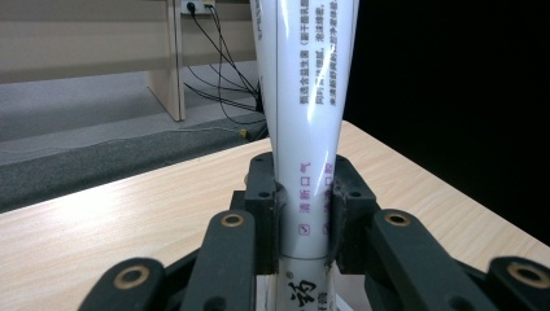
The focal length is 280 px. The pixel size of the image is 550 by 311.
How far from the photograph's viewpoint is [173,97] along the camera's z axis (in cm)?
162.4

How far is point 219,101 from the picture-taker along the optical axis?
6.485ft

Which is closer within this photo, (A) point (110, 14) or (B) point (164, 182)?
(B) point (164, 182)

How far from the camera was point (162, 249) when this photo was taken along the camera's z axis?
0.278 m

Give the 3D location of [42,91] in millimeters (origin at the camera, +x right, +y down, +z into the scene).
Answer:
(-1450, -402, 1737)

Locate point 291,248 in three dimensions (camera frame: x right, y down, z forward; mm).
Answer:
(5, 28, 85)

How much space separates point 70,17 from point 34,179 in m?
0.684

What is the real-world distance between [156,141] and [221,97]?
65.1 centimetres

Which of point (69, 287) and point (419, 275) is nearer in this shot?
point (419, 275)

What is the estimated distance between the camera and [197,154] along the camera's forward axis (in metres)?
1.478

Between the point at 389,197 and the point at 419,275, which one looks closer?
the point at 419,275

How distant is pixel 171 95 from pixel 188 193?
1.420 m

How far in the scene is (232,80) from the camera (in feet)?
7.245

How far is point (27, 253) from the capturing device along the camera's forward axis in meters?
0.255

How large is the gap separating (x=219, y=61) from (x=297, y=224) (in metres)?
1.690

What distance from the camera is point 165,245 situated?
28.2 centimetres

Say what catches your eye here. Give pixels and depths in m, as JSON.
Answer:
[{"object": "tube", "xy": [305, 130], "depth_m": 0.081}]

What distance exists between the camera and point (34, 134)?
1402 millimetres
